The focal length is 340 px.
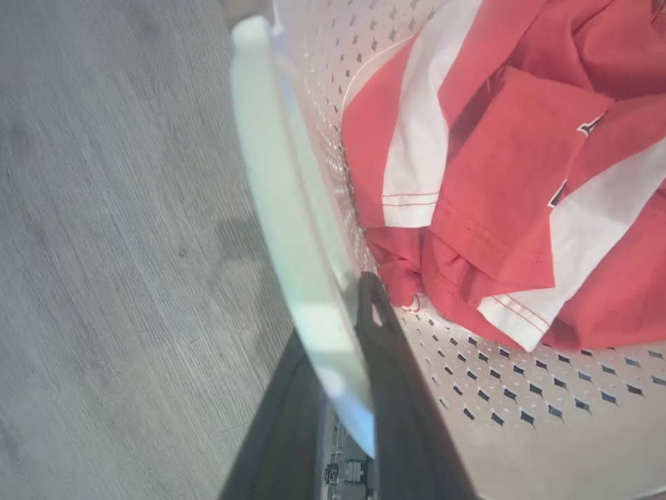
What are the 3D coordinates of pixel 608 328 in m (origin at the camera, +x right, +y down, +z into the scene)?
(0.144, 0.041, 0.166)

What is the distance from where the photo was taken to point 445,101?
0.153 meters

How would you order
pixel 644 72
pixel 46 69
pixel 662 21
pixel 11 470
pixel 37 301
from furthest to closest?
pixel 11 470 > pixel 37 301 > pixel 46 69 > pixel 662 21 > pixel 644 72

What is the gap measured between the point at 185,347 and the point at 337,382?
41.5 centimetres

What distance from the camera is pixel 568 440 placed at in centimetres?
13.3

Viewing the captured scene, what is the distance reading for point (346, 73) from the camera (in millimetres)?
179

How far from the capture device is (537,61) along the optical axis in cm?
14.5

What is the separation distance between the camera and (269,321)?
0.424 m

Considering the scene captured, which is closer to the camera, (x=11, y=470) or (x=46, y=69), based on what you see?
(x=46, y=69)

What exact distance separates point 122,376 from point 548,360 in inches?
18.64

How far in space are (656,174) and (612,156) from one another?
0.018 m

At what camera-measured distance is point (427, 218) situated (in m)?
0.171

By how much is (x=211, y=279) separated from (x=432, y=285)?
30.8cm

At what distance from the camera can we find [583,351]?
17.3 cm

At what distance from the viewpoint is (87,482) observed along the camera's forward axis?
46.9 centimetres

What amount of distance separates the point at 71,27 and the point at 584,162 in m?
0.513

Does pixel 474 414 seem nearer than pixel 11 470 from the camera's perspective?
Yes

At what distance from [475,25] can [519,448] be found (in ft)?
0.592

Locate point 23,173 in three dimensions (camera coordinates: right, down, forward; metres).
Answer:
(-0.360, -0.089, 0.404)

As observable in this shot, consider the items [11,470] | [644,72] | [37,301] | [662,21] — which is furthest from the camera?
[11,470]

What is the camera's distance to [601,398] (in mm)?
147

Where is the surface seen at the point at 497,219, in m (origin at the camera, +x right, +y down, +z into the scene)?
(0.077, -0.015, 0.154)
